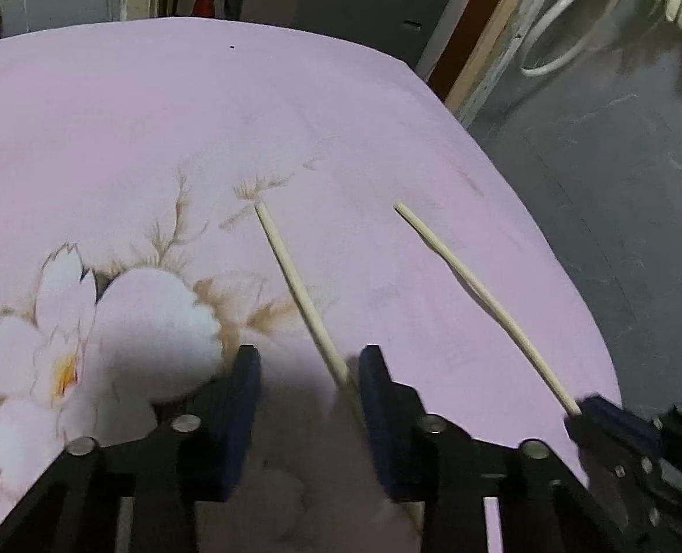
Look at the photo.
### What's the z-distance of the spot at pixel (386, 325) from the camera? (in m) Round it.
About 0.15 metres.

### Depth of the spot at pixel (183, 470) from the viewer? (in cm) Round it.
About 6 centimetres from the camera.

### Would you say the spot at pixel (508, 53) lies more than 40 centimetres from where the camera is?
Yep

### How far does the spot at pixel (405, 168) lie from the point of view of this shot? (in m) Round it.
Depth: 0.20 metres.

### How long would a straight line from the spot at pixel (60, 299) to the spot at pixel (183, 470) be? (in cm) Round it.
Estimated: 9 centimetres.

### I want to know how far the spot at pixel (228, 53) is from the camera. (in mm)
Estimated at 212 millimetres.

